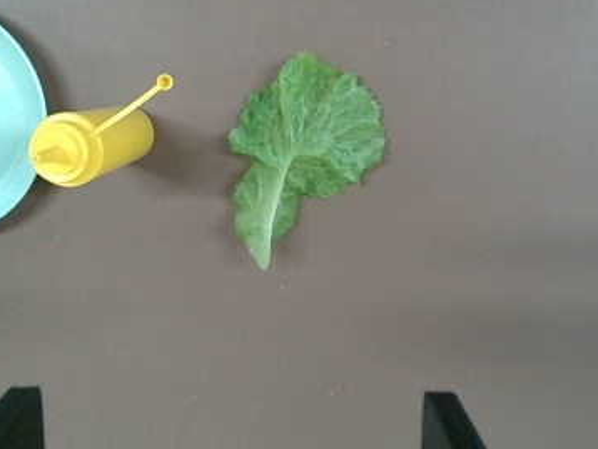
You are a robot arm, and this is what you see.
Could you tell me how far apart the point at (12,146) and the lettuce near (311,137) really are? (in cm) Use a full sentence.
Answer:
The real-world distance between the point at (12,146) and the lettuce near (311,137) is approximately 25 centimetres.
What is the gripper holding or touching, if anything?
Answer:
Nothing
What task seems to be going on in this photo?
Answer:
The gripper seems to be over a table of food-related items, perhaps about to pick one up.
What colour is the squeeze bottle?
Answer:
Yellow
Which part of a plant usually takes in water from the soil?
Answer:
The roots
